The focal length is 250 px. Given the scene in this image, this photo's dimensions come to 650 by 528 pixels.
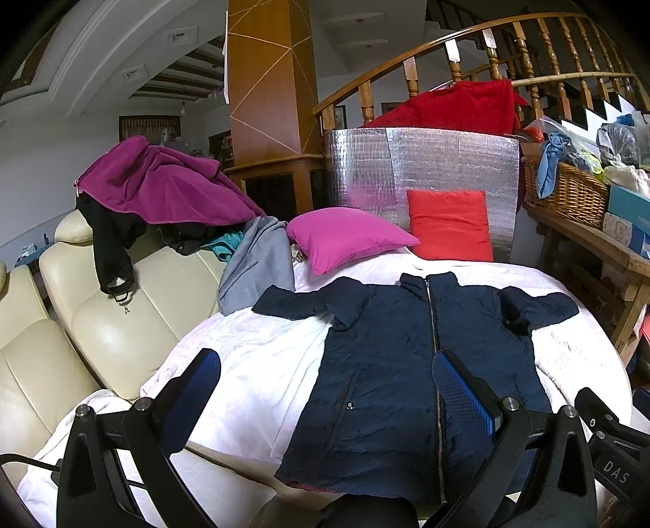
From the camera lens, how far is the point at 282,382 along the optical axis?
17.71 inches

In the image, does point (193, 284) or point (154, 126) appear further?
point (154, 126)

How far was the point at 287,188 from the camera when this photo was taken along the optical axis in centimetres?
109.5

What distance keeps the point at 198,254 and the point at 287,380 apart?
51.6 cm

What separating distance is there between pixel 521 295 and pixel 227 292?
0.845 metres

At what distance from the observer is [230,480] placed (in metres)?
0.288

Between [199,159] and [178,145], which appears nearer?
[199,159]

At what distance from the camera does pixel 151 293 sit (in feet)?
1.801

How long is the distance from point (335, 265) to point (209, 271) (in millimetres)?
405

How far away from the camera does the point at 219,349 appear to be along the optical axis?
0.558 m

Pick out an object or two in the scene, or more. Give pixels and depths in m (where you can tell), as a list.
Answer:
- red cushion (449, 223): 1.009 m
- magenta cushion (345, 235): 0.783 m
- silver panel (427, 162): 1.046 m
- white blanket (252, 358): 0.522 m
- navy zip-up padded jacket (406, 365): 0.435 m
- cream sofa (101, 325)

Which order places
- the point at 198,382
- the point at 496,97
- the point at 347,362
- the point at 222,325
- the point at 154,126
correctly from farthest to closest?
the point at 154,126
the point at 496,97
the point at 222,325
the point at 347,362
the point at 198,382

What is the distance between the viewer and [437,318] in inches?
22.20

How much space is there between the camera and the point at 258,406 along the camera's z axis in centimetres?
40.2

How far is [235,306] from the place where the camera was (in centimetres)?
72.2

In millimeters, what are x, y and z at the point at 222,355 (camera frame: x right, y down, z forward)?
(-243, 184, 537)

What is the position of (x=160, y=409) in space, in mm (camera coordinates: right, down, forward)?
(-55, 44, 62)

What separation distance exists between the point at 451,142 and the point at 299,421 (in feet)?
4.098
